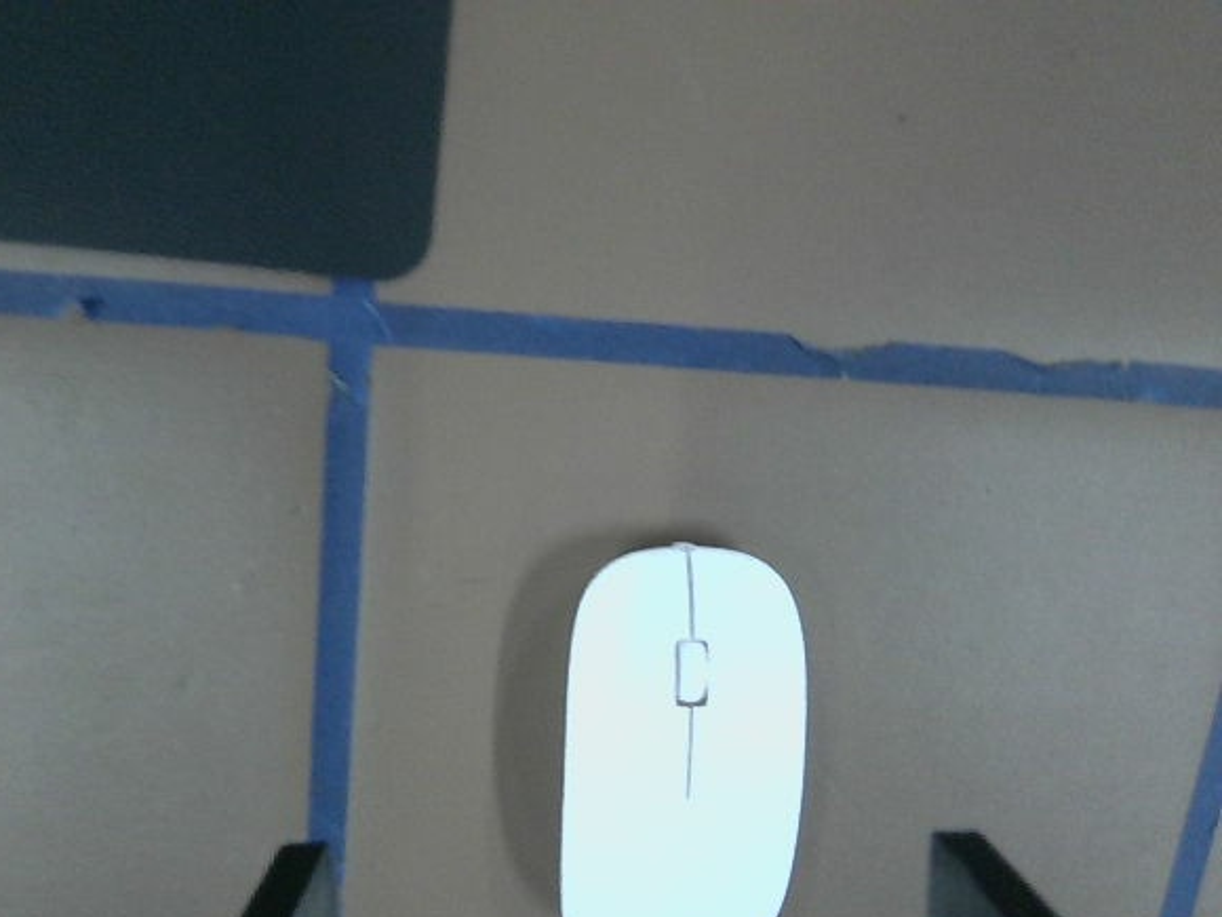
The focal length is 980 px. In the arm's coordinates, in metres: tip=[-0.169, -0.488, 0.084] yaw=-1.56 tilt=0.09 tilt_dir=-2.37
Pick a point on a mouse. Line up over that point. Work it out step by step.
Mouse: pixel (685, 669)
Going straight down, the gripper lands at: (583, 701)
Offset right in the image ≈ 0.023 m
Offset up in the image ≈ 0.007 m
Image right, in the arm's axes = (cos(yaw), sin(yaw)) = (cos(-1.56), sin(-1.56)) = (0.011, -1.000)
Image up, in the arm's axes = (-sin(yaw), cos(yaw)) = (1.000, 0.011)
Move = offset right * image right + offset up * image up = 0.023 * (0.011, -1.000) + 0.007 * (1.000, 0.011) = (0.007, -0.023) m
New position = tip + move = (-0.169, -0.488) + (0.007, -0.023) = (-0.162, -0.511) m
Distance to move = sqrt(0.007^2 + (-0.023)^2) = 0.024 m
Lined up already (within 0.02 m)? 0.024 >= 0.02, so no
